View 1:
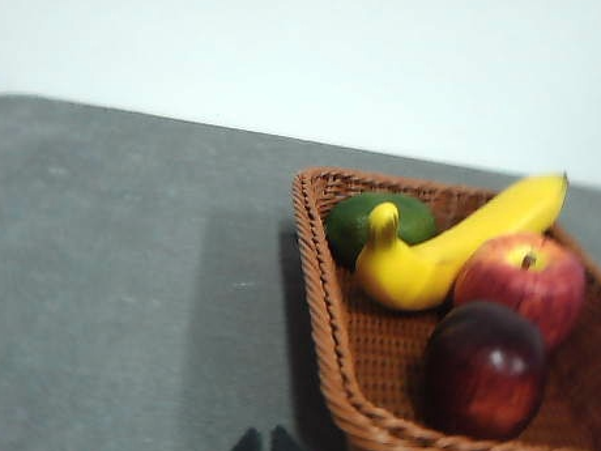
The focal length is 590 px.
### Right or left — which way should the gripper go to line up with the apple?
Right

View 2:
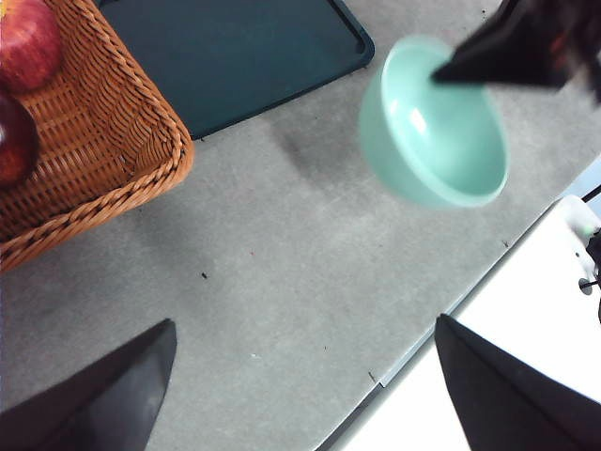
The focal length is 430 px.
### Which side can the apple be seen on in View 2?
Left

